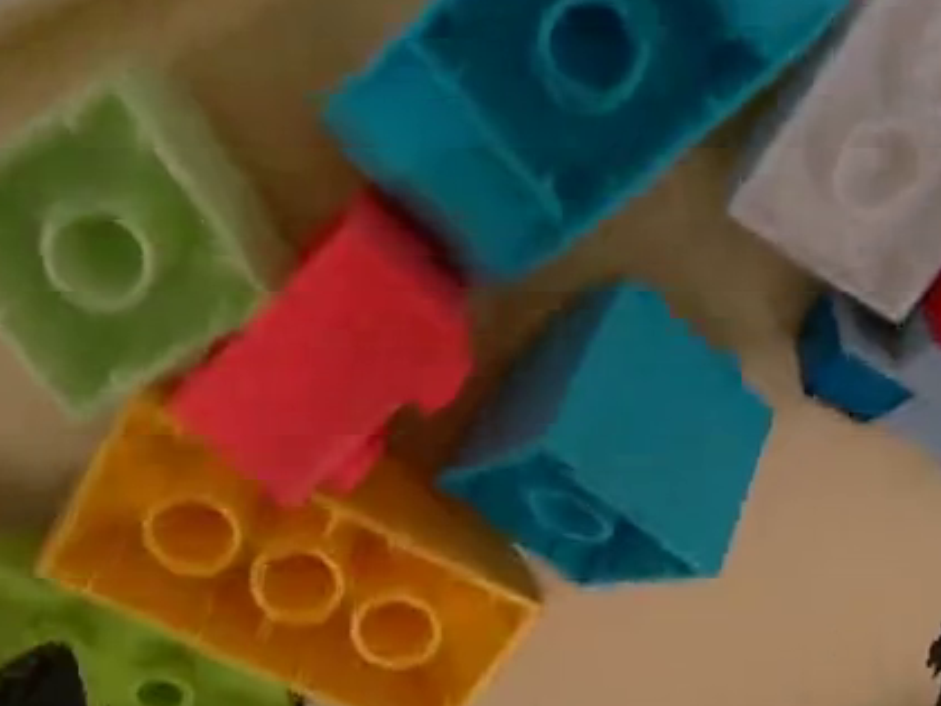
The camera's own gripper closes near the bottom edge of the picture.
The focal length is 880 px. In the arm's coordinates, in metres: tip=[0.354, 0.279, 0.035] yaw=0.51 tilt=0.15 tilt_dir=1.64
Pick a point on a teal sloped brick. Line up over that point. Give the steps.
Teal sloped brick: pixel (615, 435)
Spot straight below the gripper: (496, 524)
Gap right in the picture: about 0.015 m
Gap up in the picture: about 0.018 m
Picture right, in the arm's axes = (cos(yaw), sin(yaw)) = (cos(0.51), sin(0.51)) = (0.873, 0.488)
Picture up, in the arm's axes = (-sin(yaw), cos(yaw)) = (-0.488, 0.873)
Move = gap right * picture right + gap up * picture up = 0.015 * (0.873, 0.488) + 0.018 * (-0.488, 0.873) = (0.004, 0.023) m
New position = tip + move = (0.354, 0.279) + (0.004, 0.023) = (0.358, 0.302) m
Distance to move = sqrt(0.004^2 + 0.023^2) = 0.023 m
Lined up already (within 0.02 m)? 0.023 >= 0.02, so no
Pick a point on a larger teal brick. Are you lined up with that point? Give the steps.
Larger teal brick: pixel (588, 43)
Spot straight below the gripper: (496, 524)
Gap right in the picture: about 0.011 m
Gap up in the picture: about 0.066 m
Picture right, in the arm's axes = (cos(yaw), sin(yaw)) = (cos(0.51), sin(0.51)) = (0.873, 0.488)
Picture up, in the arm's axes = (-sin(yaw), cos(yaw)) = (-0.488, 0.873)
Move = gap right * picture right + gap up * picture up = 0.011 * (0.873, 0.488) + 0.066 * (-0.488, 0.873) = (-0.023, 0.063) m
New position = tip + move = (0.354, 0.279) + (-0.023, 0.063) = (0.331, 0.342) m
Distance to move = sqrt((-0.023)^2 + 0.063^2) = 0.067 m
Lined up (within 0.02 m)? 0.067 >= 0.02, so no
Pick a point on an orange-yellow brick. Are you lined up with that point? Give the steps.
Orange-yellow brick: pixel (299, 592)
Spot straight below the gripper: (496, 524)
Gap right in the picture: about -0.029 m
Gap up in the picture: about -0.008 m
Picture right, in the arm's axes = (cos(yaw), sin(yaw)) = (cos(0.51), sin(0.51)) = (0.873, 0.488)
Picture up, in the arm's axes = (-sin(yaw), cos(yaw)) = (-0.488, 0.873)
Move = gap right * picture right + gap up * picture up = -0.029 * (0.873, 0.488) + (-0.008) * (-0.488, 0.873) = (-0.021, -0.021) m
New position = tip + move = (0.354, 0.279) + (-0.021, -0.021) = (0.333, 0.258) m
Distance to move = sqrt((-0.021)^2 + (-0.021)^2) = 0.030 m
Lined up (within 0.02 m)? 0.030 >= 0.02, so no
